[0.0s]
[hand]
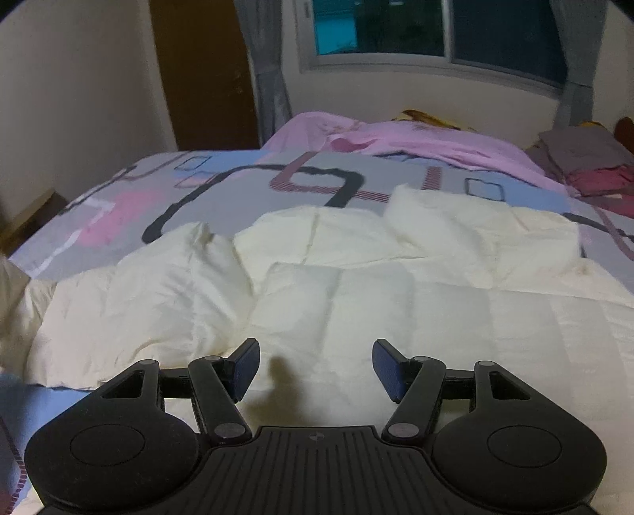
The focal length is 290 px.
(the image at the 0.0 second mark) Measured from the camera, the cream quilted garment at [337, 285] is 23 cm away.
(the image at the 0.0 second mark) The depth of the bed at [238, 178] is 47 cm.
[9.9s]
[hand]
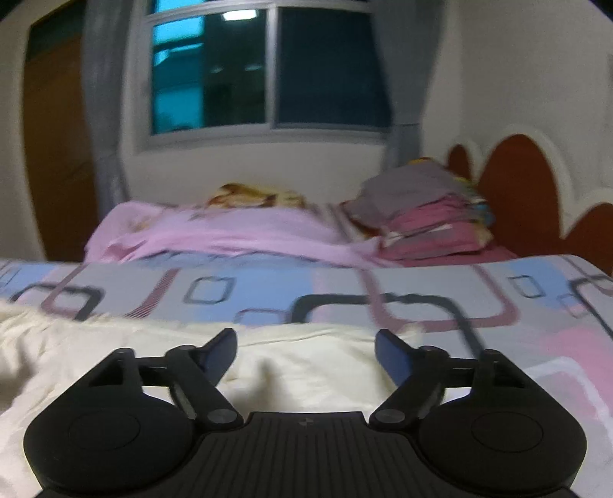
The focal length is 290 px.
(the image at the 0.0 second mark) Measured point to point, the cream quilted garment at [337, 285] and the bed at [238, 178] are 33 cm apart.
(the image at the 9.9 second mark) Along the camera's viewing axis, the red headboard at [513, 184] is 103 cm out.
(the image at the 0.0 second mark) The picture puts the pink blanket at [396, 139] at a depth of 61 cm.
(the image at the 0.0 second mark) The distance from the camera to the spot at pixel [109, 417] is 5 cm.
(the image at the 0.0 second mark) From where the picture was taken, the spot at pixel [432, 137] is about 60 cm away.
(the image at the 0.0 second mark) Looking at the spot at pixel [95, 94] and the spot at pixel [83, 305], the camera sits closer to the spot at pixel [83, 305].
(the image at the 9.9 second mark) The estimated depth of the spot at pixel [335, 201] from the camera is 176 cm.
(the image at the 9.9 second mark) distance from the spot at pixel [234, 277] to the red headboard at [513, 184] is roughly 128 cm
